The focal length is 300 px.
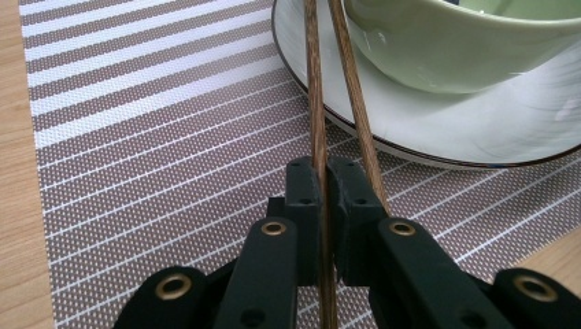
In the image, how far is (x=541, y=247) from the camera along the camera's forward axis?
0.138 metres

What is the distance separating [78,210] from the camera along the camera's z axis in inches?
5.45

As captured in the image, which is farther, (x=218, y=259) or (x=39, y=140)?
(x=39, y=140)

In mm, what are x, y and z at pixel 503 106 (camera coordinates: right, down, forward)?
(119, -33, 166)

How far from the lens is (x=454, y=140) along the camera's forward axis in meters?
0.154

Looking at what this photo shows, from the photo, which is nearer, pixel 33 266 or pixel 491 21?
pixel 491 21

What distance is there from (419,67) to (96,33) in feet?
0.651

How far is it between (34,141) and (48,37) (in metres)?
0.081

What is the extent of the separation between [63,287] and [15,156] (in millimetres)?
76

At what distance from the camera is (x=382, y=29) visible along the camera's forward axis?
127 mm

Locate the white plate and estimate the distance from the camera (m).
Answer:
(425, 133), 0.156 m

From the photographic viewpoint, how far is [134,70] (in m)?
0.179

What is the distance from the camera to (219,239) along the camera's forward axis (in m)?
0.135

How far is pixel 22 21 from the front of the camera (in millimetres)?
195

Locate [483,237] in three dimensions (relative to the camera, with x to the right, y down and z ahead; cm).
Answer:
(9.0, 3.4, 13.9)

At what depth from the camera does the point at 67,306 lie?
0.120 metres

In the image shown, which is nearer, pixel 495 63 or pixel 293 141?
pixel 495 63

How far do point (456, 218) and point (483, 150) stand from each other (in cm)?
3.7
